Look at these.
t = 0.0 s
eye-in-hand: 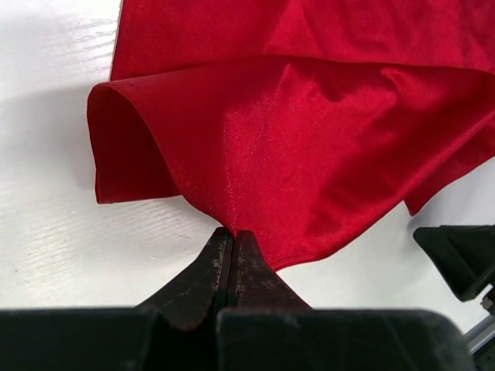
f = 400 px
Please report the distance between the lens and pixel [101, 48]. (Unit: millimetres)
roughly 209 mm
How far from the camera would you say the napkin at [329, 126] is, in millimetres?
roughly 290 mm
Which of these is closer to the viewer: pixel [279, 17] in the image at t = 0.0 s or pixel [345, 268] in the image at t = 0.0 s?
pixel [279, 17] in the image at t = 0.0 s
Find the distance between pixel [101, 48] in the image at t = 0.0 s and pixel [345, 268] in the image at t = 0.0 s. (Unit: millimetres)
roughly 264 mm
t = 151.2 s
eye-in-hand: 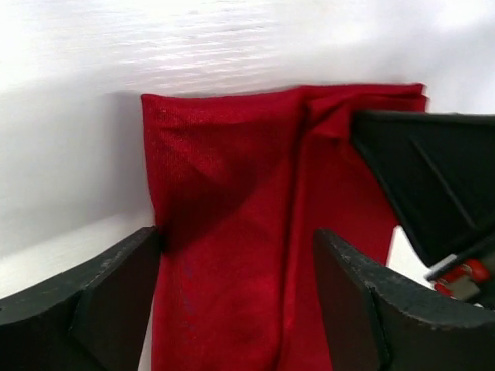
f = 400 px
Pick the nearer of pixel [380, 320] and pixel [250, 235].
pixel [380, 320]
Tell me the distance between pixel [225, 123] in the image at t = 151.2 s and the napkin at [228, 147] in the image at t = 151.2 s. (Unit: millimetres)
roughly 11 mm
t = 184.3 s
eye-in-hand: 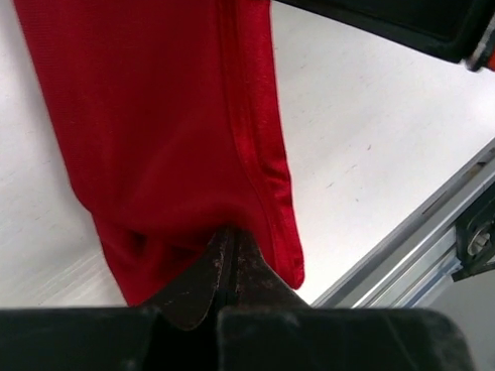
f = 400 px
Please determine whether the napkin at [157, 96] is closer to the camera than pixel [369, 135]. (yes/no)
yes
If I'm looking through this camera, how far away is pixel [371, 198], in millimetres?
roughly 233 mm
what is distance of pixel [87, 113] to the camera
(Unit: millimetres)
roughly 124 mm
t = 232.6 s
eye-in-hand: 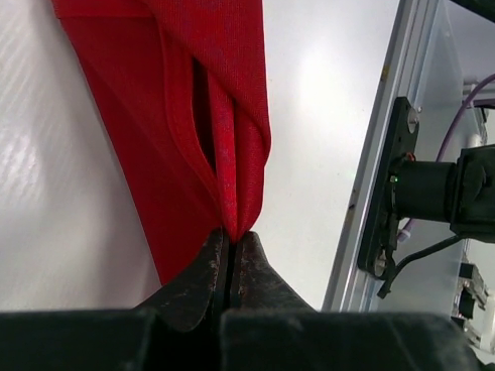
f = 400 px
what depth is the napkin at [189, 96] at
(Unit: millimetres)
roughly 128 mm
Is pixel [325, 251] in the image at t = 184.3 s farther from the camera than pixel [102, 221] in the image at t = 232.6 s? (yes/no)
yes
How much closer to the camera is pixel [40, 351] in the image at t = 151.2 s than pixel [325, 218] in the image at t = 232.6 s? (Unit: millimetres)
266 mm
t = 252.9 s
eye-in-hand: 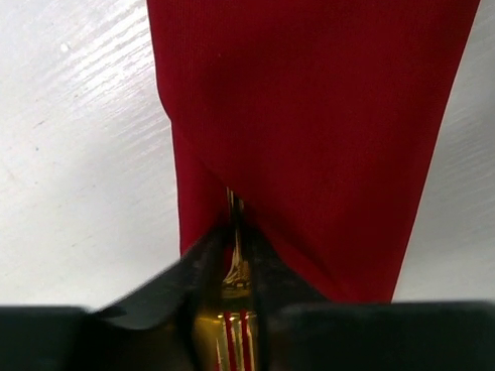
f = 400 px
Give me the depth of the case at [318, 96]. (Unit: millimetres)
roughly 128 mm
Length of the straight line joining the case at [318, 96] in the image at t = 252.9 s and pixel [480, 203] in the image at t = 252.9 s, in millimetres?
roughly 73 mm
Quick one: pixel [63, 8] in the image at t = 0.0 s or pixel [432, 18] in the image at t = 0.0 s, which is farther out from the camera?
pixel [432, 18] in the image at t = 0.0 s
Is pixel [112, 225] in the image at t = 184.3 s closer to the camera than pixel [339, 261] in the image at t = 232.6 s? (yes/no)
yes
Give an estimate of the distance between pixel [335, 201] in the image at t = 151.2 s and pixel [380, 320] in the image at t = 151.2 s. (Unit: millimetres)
roughly 137 mm
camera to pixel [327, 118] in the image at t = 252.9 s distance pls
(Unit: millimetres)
roughly 130 mm
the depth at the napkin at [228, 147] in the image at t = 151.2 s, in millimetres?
roughly 170 mm
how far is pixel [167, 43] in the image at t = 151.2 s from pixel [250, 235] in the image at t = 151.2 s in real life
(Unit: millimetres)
roughly 95 mm
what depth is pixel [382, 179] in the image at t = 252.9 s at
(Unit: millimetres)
roughly 138 mm
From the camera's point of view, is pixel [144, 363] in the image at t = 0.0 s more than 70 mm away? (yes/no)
no
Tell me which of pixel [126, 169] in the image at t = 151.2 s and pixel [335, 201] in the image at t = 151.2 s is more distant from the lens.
pixel [335, 201] in the image at t = 151.2 s
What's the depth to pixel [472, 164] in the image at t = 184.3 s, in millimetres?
roughly 288 mm
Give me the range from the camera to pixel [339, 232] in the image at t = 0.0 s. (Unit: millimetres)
roughly 301 mm
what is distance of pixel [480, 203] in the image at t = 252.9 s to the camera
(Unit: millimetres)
roughly 143 mm
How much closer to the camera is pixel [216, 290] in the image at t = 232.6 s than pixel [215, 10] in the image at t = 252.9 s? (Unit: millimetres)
31 mm
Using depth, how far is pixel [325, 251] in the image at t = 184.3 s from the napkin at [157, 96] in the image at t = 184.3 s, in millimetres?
roughly 141 mm
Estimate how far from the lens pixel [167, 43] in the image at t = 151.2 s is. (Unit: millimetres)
roughly 147 mm
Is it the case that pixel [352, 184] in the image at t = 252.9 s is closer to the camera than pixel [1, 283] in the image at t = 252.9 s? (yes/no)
yes
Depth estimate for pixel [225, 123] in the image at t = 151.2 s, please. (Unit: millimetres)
roughly 166 mm
